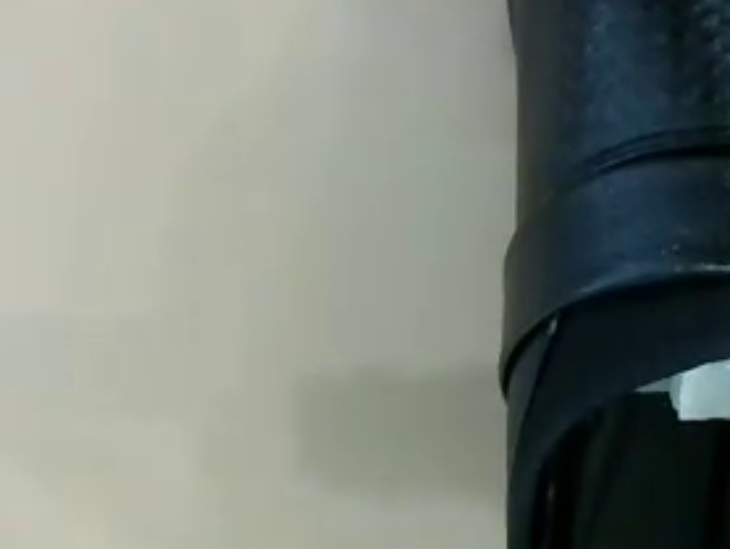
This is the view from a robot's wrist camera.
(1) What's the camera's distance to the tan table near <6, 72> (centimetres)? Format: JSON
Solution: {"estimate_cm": 25.6}
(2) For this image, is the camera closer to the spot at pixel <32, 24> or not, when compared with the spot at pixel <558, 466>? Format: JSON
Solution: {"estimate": false}
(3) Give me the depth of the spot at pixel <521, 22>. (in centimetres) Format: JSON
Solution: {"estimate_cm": 19.7}
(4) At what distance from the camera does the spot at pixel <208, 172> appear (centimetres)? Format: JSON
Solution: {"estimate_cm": 25.1}
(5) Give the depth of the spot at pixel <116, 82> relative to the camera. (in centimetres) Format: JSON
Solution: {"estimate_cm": 25.1}
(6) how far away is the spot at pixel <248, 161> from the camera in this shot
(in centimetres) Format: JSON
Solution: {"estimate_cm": 24.9}
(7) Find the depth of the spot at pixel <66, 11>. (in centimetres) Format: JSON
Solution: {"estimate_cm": 24.9}
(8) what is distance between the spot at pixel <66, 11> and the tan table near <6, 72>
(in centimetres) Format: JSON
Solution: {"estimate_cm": 2.6}
